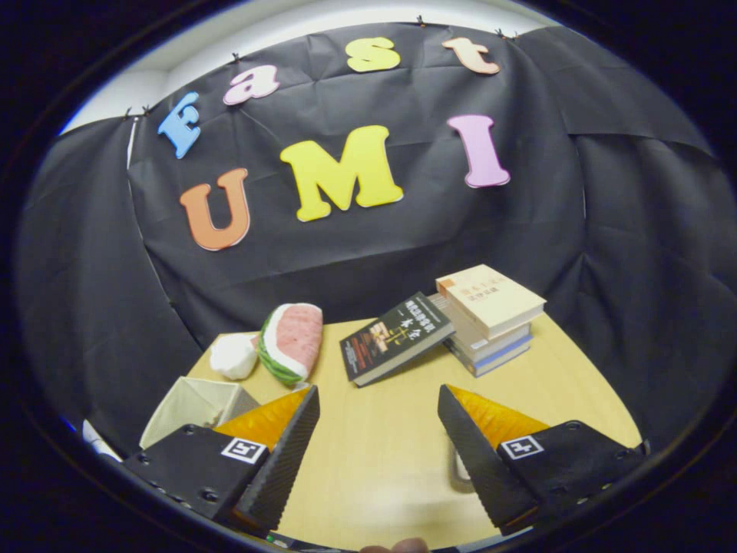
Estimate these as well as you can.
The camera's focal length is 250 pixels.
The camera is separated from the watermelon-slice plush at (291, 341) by 56 cm.
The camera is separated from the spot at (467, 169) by 67 cm.
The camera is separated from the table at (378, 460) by 30 cm.
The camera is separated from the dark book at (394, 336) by 54 cm.
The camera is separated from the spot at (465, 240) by 77 cm.
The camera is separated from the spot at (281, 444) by 7 cm.
